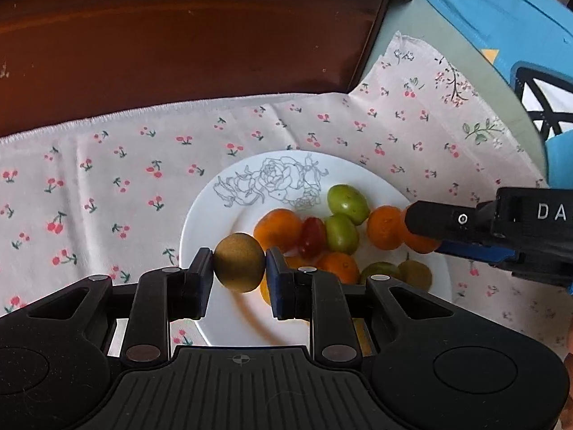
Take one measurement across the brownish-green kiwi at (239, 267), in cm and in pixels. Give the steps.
Physical size ≈ 2.7 cm
Opposite edges: (237, 233), (241, 293)
Size in the image = √((241 − 237)² + (293 − 233)²) = 60 px
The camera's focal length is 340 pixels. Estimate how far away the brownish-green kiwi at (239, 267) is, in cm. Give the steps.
Depth = focal length × physical size / size in the image = 340 × 2.7 / 60 = 15.3 cm
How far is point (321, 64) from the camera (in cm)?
34.7
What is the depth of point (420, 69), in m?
0.309
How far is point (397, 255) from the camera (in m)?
0.237
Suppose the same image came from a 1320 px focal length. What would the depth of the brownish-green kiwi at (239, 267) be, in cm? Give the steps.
Depth = focal length × physical size / size in the image = 1320 × 2.7 / 60 = 59.4 cm
